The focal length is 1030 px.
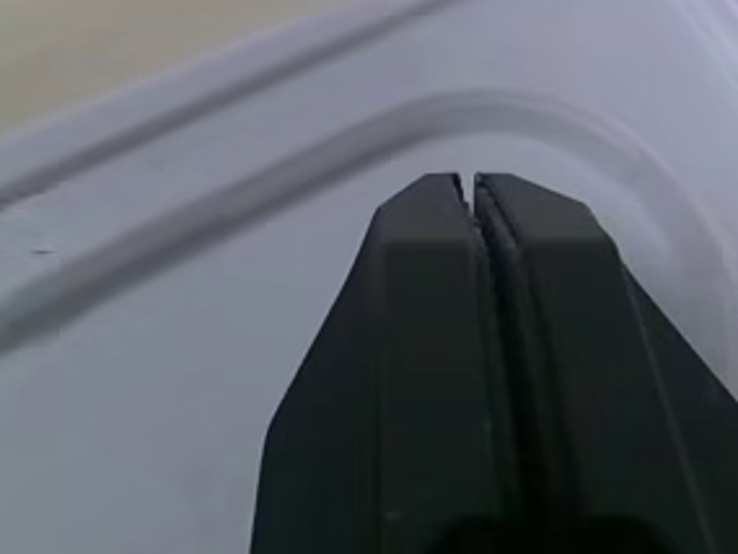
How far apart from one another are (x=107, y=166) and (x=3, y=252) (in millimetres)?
15

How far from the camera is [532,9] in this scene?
134 millimetres

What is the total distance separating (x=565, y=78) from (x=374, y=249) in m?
0.060

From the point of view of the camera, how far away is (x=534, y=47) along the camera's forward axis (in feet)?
0.424

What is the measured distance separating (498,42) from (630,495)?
7.9 centimetres

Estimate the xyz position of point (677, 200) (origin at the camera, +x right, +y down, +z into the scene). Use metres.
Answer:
(0.037, -0.009, 0.121)

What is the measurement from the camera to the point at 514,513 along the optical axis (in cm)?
6.3

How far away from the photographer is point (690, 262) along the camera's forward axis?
0.386 ft

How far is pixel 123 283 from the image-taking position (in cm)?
10.4

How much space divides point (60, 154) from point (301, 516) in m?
0.065

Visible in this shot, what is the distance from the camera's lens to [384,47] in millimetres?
124

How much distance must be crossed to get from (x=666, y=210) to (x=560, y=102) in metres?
0.018

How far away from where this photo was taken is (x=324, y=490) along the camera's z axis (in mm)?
63

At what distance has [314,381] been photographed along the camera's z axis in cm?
7.1

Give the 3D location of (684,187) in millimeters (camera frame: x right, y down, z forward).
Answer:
(38, -11, 124)

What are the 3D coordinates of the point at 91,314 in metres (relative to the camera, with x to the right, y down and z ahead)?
(-0.027, 0.004, 0.103)

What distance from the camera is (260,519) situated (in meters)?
0.065
